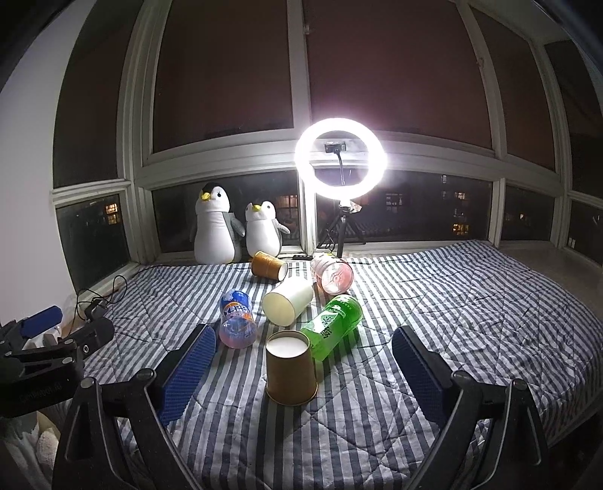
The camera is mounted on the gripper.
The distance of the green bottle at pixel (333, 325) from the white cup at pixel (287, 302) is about 10.7 cm.
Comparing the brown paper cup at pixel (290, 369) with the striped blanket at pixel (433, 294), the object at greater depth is the striped blanket.
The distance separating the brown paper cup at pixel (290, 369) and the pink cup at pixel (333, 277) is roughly 31.0 cm.
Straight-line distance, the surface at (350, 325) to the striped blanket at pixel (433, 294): 27.4 cm.
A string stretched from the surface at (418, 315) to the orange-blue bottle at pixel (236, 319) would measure 36.4 cm.
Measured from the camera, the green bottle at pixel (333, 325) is 35.6 cm away.
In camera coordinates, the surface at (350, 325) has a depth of 38.0 cm.
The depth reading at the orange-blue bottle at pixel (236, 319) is 37.2 cm.
